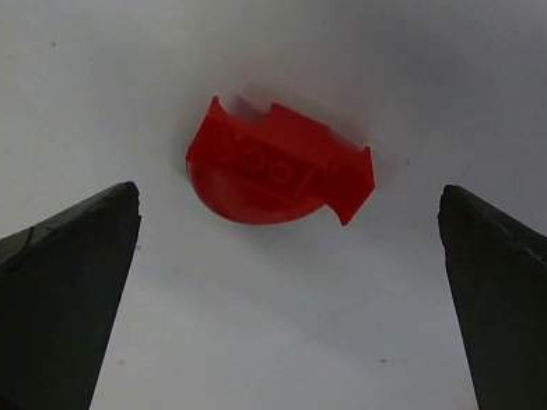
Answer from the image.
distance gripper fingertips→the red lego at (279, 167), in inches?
0.4 inches.
